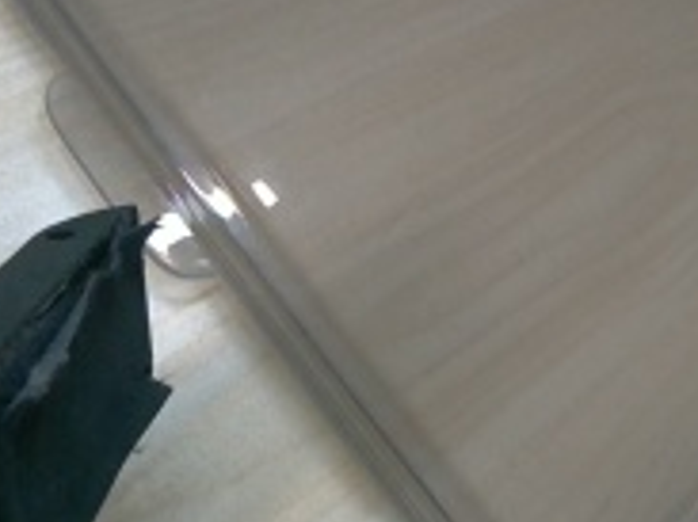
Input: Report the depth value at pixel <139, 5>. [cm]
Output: approx. 16.0 centimeters
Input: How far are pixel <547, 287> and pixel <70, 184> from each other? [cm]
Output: approx. 9.2 centimeters
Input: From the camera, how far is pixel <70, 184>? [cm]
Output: approx. 13.9 centimeters
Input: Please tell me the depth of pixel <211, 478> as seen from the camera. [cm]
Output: approx. 12.7 centimeters
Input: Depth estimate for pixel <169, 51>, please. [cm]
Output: approx. 15.7 centimeters
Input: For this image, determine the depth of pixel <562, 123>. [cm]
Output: approx. 19.0 centimeters
